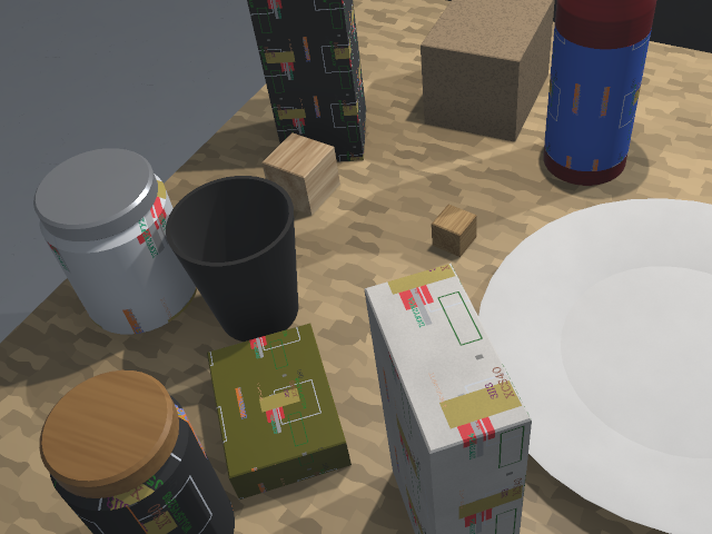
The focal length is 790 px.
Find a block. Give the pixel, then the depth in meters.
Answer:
(304, 171), 0.606 meters

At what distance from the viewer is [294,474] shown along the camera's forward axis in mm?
469

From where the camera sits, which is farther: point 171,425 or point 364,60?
point 364,60

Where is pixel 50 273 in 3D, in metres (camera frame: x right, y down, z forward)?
(-0.615, 0.012, 1.608)

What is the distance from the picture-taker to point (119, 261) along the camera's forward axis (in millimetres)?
511

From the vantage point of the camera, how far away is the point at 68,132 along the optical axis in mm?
1924

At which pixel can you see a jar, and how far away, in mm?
(131, 460), 355 mm

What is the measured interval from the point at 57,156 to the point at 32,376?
143.4 centimetres

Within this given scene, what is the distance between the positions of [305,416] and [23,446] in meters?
0.19

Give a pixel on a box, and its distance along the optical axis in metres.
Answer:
[447,407], 0.303 metres

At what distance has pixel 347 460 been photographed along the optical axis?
474 millimetres

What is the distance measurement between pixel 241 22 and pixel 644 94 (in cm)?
168.4

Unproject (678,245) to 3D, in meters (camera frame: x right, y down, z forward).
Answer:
(0.232, -0.016, 0.558)

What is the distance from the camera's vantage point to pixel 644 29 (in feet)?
1.73

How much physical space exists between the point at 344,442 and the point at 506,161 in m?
0.30

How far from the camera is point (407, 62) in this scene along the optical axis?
76.3 cm

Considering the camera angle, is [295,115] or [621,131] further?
[295,115]

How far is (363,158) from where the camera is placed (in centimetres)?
66.9

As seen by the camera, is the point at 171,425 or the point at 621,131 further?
the point at 621,131

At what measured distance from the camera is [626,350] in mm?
509
